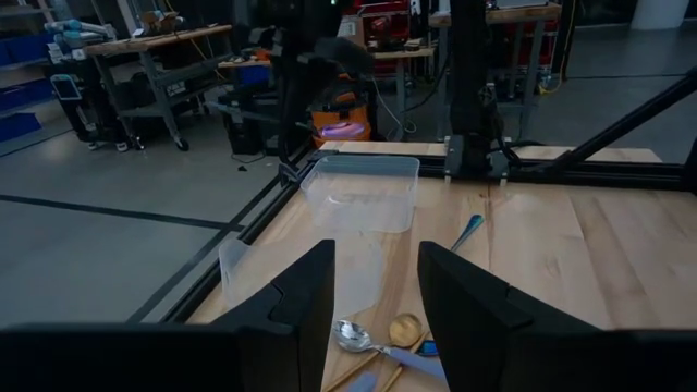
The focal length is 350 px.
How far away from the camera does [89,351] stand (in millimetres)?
34

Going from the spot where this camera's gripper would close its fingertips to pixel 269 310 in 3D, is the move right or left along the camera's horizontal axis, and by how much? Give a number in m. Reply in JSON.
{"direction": "left", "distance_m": 0.025}

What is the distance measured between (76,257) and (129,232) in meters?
0.31

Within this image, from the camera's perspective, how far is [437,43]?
2.75 meters

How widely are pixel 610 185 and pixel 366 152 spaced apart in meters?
0.51

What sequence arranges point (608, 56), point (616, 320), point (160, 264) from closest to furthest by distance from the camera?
point (616, 320), point (160, 264), point (608, 56)

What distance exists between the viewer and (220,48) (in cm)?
387.1

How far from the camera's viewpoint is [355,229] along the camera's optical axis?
2.045ft

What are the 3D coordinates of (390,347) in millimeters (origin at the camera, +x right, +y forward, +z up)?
(45, 398, -168)

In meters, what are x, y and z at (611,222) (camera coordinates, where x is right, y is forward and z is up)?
(0.425, 0.568, -0.038)

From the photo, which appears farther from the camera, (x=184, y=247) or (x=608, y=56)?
(x=608, y=56)

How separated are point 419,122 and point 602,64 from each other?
2.98 m

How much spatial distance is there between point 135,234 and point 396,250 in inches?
88.73

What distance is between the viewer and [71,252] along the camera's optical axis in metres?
2.17

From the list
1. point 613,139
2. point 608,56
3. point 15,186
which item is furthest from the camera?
point 608,56

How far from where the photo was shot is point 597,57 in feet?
15.75

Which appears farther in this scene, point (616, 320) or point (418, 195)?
point (418, 195)

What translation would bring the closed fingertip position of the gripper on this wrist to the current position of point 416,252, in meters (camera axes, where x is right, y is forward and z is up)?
(0.093, 0.445, -0.064)

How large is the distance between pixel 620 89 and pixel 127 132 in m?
5.05

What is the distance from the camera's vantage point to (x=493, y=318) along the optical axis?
0.209 ft

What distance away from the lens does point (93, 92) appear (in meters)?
3.43

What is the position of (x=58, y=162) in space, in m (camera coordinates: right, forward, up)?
(-2.991, 3.562, 0.373)

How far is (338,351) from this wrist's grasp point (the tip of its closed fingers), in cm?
34.7

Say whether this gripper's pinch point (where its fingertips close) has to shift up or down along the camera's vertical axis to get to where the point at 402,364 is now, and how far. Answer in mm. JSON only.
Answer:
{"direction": "down", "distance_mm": 165}

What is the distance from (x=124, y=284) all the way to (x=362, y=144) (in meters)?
1.65

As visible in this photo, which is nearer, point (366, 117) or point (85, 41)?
point (366, 117)

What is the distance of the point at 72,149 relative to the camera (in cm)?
385.2
